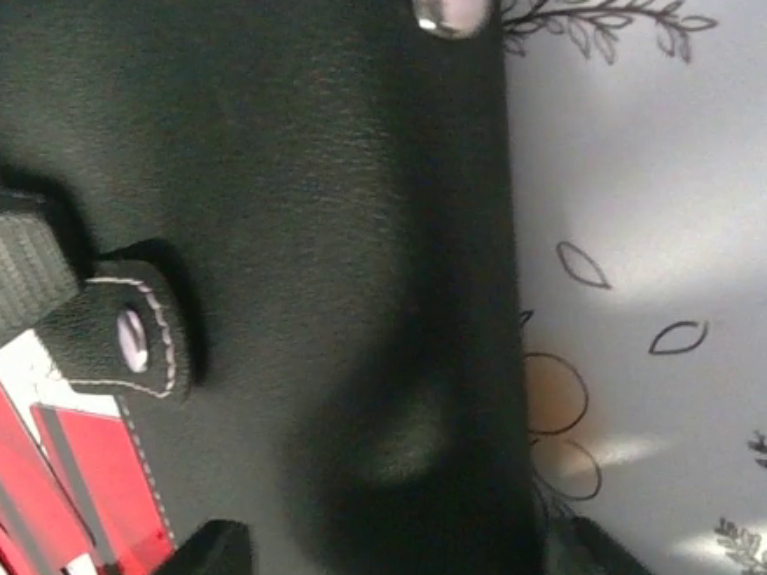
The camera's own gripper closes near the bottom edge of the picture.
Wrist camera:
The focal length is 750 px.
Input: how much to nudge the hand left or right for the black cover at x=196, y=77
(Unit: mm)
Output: 24 mm left
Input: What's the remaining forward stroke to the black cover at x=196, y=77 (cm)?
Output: 1.3 cm
